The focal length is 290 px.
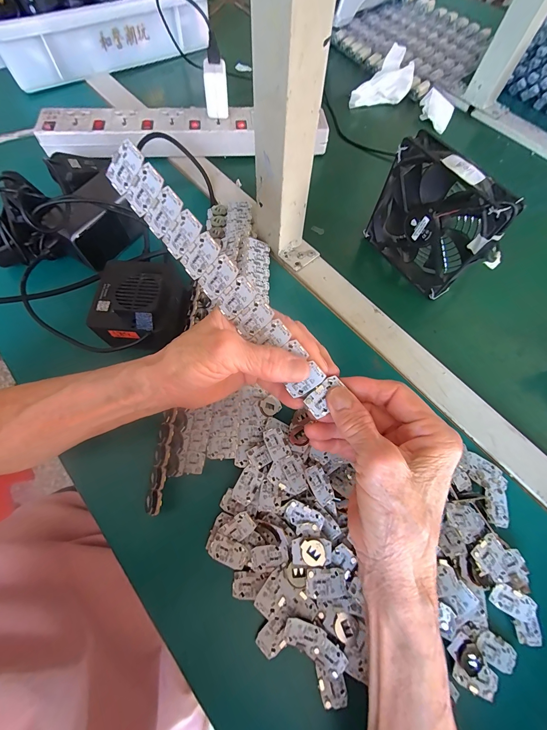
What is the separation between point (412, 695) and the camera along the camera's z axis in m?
0.145

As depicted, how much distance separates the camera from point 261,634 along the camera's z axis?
215 millimetres

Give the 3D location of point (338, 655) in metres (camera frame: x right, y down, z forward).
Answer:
(0.046, 0.206, 0.206)

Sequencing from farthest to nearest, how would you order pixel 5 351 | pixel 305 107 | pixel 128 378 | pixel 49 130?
pixel 49 130 → pixel 5 351 → pixel 305 107 → pixel 128 378

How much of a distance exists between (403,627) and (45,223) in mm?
446

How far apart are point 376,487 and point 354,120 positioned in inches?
23.22

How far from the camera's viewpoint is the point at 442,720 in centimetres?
13.9

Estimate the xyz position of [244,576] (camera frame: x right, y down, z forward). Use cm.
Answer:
(-2.3, 16.5, 22.7)

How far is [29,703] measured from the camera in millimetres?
162

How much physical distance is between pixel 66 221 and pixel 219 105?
0.260m

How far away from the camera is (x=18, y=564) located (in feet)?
0.799

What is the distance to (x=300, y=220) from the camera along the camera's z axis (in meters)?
0.327

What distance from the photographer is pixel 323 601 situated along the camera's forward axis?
208 mm

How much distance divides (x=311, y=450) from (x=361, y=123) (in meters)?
0.553

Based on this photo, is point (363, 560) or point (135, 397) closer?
point (363, 560)

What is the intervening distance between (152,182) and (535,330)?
1.350 feet

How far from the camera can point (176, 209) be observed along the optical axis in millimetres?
186

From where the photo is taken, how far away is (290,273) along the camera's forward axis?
0.342 metres

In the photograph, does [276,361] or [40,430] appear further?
[40,430]

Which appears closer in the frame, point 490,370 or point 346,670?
point 346,670

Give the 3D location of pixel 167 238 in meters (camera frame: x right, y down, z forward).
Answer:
(-0.071, -0.085, 0.195)

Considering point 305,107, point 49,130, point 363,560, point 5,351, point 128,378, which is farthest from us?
point 49,130
